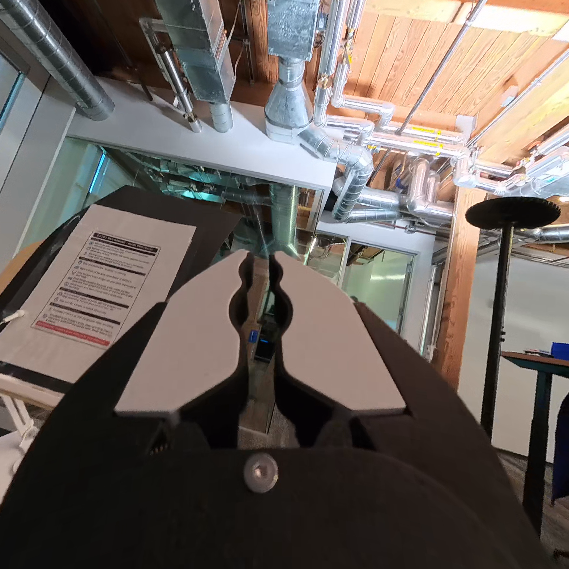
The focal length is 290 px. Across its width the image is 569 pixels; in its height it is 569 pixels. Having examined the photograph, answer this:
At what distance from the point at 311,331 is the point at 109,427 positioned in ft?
0.176

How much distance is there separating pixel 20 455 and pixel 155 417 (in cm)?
58.0

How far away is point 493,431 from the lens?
4.493m

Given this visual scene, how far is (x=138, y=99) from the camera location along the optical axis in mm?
3003

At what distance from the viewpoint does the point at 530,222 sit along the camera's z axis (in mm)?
1702

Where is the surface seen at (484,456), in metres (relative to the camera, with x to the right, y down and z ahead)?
(0.038, 0.033, 0.061)

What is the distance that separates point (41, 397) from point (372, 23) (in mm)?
3106

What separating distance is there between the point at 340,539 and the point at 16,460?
597 millimetres

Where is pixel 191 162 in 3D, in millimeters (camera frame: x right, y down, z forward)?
(-1008, -1314, 2977)

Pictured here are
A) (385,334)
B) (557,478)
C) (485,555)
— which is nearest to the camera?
(485,555)

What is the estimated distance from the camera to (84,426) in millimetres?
60

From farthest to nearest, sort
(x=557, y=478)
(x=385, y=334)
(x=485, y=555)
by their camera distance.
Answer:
(x=557, y=478)
(x=385, y=334)
(x=485, y=555)

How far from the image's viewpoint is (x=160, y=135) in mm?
2950

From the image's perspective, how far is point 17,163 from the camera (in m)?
2.752

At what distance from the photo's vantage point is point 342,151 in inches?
107.16

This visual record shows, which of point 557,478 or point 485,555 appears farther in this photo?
point 557,478

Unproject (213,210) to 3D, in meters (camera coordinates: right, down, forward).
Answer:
(-0.161, -0.166, 0.623)

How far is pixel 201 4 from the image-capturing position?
5.467 ft

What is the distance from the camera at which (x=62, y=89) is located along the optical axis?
287.0 cm

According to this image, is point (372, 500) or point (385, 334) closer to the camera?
point (372, 500)

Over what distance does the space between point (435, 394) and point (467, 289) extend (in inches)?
123.63

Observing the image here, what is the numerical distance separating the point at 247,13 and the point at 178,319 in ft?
10.716
